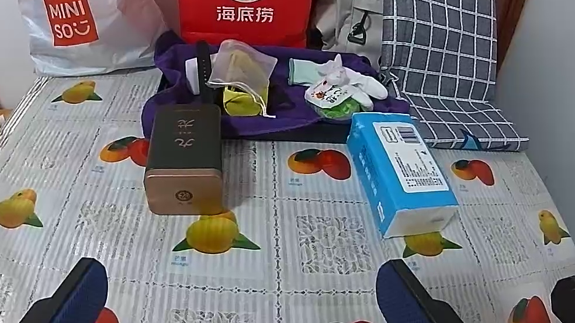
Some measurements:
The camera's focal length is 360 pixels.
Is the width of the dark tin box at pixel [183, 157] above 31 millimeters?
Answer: Yes.
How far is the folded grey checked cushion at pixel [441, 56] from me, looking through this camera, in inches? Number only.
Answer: 21.6
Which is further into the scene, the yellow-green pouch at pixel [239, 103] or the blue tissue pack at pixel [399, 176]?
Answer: yellow-green pouch
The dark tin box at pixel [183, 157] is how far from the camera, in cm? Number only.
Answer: 36.5
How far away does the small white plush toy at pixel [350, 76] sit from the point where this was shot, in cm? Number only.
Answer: 52.3
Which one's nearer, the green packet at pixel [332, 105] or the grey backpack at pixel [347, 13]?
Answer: green packet
